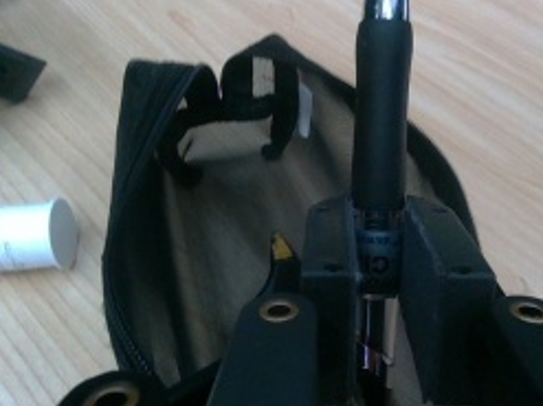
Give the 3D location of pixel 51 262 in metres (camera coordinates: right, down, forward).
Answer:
(-0.078, 0.022, 0.181)

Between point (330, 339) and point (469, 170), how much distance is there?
7.19 inches

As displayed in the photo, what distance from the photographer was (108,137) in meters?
0.239

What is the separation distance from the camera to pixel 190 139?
0.228 metres

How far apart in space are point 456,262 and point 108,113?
21.3 centimetres

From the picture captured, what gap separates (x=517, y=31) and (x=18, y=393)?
0.341 m

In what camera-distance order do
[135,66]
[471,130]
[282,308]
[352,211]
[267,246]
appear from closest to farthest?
[282,308] < [352,211] < [135,66] < [267,246] < [471,130]

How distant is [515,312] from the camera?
67 mm

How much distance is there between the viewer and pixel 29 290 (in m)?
0.190

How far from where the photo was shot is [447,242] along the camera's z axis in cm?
8.3

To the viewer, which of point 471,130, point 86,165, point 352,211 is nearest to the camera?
point 352,211

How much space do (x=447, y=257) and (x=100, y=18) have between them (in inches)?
11.17

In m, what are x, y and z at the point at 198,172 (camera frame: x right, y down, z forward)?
(-0.032, -0.014, 0.223)

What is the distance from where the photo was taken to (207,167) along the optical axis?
8.88 inches

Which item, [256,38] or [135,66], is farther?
[256,38]

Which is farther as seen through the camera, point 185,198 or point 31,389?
point 185,198

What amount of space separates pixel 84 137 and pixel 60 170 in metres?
0.022

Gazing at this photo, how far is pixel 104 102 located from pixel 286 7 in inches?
5.32

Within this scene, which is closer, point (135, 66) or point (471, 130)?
point (135, 66)

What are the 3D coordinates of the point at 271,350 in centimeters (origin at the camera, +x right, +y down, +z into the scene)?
(0.0, 2.0, 6.4)

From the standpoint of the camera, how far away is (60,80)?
26.4 cm

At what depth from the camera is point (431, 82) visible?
27.4 cm

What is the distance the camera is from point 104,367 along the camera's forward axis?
0.172 m
